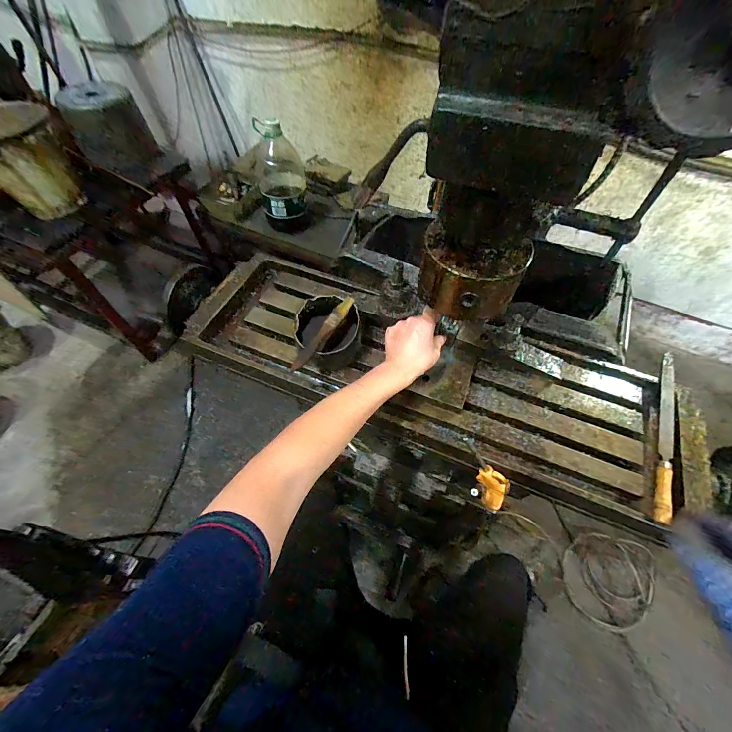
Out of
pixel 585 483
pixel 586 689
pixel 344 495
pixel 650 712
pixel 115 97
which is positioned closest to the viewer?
pixel 585 483

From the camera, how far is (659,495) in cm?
43.3

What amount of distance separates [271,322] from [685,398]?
0.685 meters

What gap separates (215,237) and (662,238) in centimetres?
195.3

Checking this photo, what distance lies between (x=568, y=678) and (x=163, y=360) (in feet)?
6.638

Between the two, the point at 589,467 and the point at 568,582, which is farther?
the point at 568,582

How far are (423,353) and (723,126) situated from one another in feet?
1.056

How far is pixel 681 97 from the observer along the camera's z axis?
0.183 meters

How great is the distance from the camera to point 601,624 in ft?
3.528

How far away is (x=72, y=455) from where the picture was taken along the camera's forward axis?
1.417 metres

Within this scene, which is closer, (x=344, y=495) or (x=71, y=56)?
(x=344, y=495)

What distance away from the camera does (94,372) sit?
1.588 m

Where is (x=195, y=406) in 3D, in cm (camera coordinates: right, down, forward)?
(-73.7, 17.5, 146.6)

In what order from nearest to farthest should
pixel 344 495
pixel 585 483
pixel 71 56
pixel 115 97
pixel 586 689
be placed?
pixel 585 483
pixel 344 495
pixel 586 689
pixel 115 97
pixel 71 56

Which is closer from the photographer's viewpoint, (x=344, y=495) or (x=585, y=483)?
(x=585, y=483)

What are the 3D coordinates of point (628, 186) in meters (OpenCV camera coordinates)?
(0.954, -0.651, 1.232)

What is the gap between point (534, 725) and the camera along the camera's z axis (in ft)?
3.486

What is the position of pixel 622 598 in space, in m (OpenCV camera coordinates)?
(0.805, 0.731, 1.063)

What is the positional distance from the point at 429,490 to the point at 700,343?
177.0 centimetres

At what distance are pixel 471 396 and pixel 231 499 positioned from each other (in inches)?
14.45

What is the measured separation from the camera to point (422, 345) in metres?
0.462

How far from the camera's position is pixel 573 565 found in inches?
45.32

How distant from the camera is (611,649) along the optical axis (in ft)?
3.416
